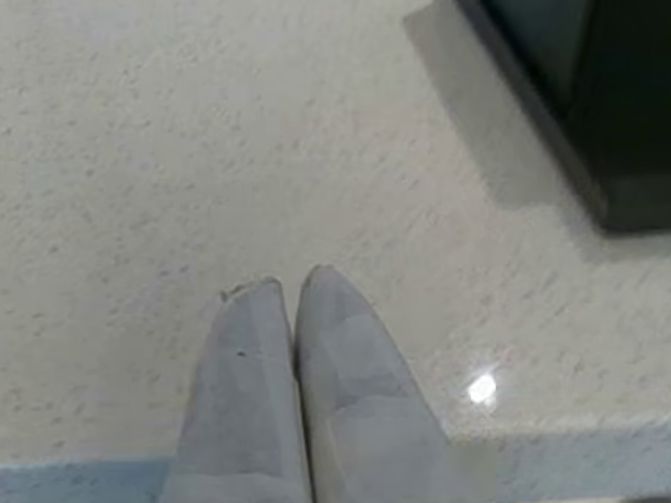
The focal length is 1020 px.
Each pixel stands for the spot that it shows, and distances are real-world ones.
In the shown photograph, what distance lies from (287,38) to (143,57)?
7.4cm

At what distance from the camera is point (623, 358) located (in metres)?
0.352

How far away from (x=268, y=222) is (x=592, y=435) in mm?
149

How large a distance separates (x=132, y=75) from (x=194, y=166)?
0.294 feet

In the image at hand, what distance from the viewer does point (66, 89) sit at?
1.589 feet

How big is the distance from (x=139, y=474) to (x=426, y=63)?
0.927ft

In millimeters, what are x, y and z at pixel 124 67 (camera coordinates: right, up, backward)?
(-105, 90, -503)

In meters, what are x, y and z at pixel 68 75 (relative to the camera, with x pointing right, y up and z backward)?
(-0.131, 0.086, -0.496)

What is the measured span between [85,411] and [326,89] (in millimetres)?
228

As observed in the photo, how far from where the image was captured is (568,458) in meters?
0.328

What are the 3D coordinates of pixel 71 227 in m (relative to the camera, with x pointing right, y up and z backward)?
(-0.105, 0.010, -0.396)

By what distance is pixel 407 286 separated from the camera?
0.377m

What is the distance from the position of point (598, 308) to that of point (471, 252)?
0.168 ft

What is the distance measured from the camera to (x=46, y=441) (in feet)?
0.999

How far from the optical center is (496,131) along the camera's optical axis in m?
0.466

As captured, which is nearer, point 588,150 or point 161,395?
point 161,395

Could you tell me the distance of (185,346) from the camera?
13.54 inches

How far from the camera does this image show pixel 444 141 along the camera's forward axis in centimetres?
46.0

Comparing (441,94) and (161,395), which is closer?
(161,395)

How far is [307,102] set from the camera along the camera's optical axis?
48.1cm
